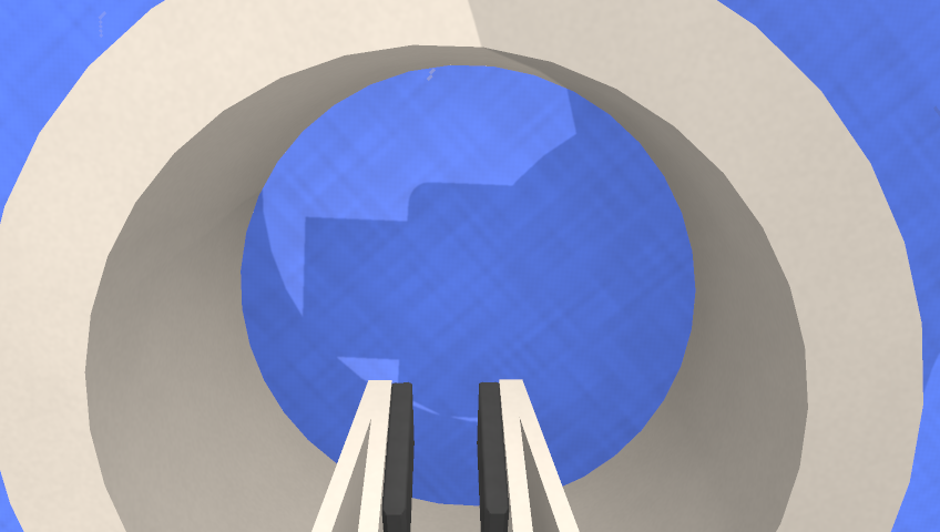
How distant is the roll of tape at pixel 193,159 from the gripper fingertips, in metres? Around 0.041 metres.
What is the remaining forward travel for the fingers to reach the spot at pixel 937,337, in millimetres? Around 27 millimetres.
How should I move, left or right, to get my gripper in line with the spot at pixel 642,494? Right.
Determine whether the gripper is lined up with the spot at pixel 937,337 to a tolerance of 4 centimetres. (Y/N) N.
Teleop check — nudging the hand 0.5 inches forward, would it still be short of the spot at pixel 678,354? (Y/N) Y.
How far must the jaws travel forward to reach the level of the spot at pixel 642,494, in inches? Around 0.3 inches.
